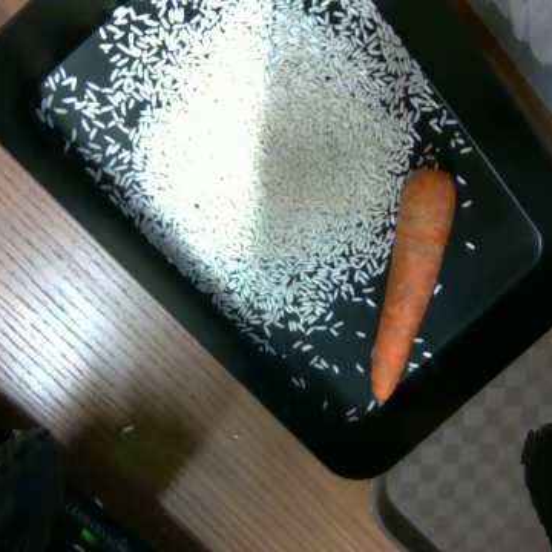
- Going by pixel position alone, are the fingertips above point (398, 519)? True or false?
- true
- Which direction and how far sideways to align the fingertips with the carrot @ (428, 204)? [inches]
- 2.7 in right
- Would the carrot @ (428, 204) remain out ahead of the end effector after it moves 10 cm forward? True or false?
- true
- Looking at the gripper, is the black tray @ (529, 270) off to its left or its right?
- right
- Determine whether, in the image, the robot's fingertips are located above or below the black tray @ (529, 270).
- below
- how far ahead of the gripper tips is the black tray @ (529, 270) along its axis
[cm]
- around 19.3 cm
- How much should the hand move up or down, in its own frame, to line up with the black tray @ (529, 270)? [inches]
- 2.1 in down
